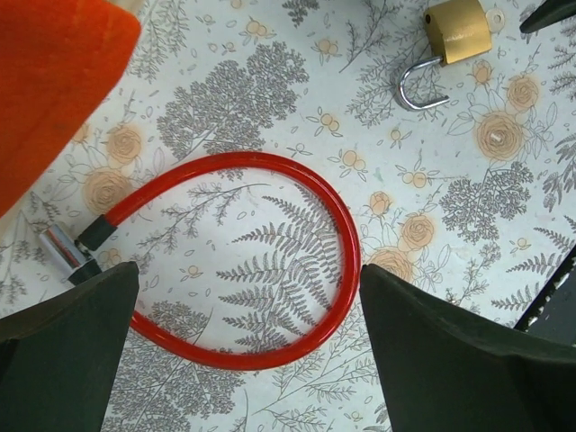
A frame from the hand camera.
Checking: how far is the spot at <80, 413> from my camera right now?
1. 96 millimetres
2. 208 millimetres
1
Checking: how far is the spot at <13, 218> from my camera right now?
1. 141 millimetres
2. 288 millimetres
2
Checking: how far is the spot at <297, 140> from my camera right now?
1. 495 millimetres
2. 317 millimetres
2
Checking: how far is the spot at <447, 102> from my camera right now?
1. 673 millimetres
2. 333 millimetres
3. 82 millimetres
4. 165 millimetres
2
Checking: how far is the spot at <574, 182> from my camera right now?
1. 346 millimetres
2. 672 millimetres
1
